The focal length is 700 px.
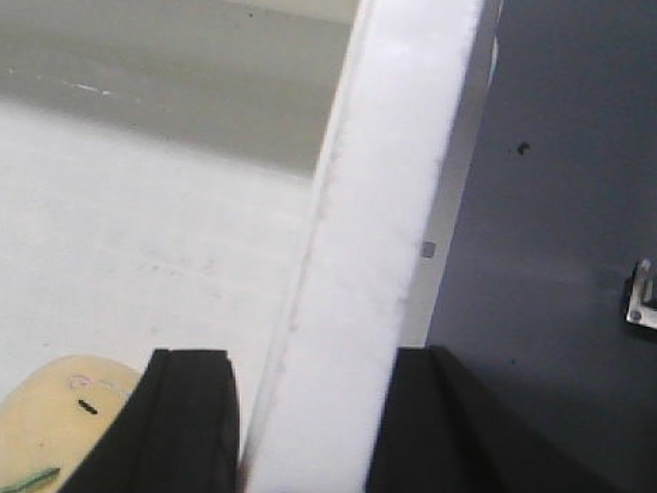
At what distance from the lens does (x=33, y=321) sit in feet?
1.046

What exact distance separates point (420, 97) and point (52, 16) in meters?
0.296

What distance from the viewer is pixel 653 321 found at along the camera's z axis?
3.598 ft

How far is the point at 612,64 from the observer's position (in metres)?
1.211

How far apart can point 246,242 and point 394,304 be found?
231mm

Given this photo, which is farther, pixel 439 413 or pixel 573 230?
pixel 573 230

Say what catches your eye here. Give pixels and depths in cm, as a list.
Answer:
- round yellow plush toy (59,447): 30.6 cm

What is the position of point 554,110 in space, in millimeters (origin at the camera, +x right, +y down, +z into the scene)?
(386, -234, 1208)

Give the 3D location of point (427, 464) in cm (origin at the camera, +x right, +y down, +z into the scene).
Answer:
(1.2, 2.7, 8.9)

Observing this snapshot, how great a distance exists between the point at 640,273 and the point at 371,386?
1154mm

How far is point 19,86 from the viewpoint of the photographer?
0.334 meters

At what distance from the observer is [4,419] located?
32.2cm

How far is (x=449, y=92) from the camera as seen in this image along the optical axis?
94 mm

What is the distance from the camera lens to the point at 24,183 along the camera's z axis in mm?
329

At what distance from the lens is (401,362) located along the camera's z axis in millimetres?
106

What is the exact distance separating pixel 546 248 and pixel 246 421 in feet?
2.960

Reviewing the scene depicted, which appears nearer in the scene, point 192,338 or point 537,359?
point 192,338

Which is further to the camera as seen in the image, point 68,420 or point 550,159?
point 550,159
